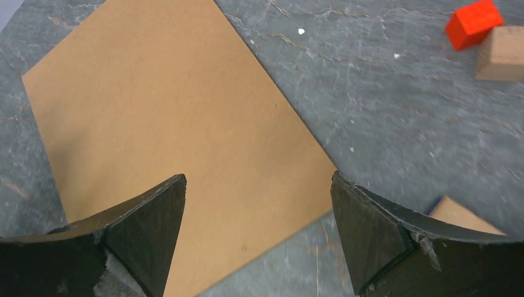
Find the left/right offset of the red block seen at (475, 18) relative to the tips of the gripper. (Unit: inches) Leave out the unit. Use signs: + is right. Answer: 6.7
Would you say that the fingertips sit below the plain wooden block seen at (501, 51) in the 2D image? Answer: yes
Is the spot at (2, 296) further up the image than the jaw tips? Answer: no
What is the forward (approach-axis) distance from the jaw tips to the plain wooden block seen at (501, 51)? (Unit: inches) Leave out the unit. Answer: 3.9
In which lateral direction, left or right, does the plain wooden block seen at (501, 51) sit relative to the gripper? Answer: right
